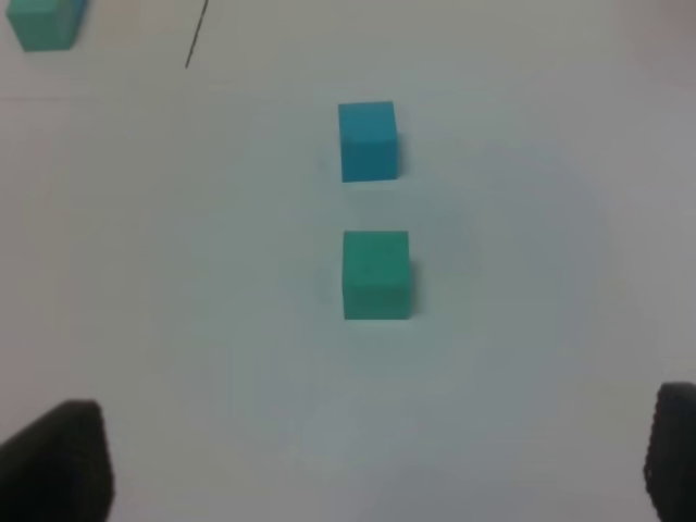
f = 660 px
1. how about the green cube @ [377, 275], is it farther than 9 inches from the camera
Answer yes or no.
yes
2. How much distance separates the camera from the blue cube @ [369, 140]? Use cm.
45.6
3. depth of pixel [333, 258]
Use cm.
44.3
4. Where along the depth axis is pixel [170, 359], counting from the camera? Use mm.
396
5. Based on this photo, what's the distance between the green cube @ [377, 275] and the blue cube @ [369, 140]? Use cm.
11.3
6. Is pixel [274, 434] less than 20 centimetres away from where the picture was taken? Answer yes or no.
no
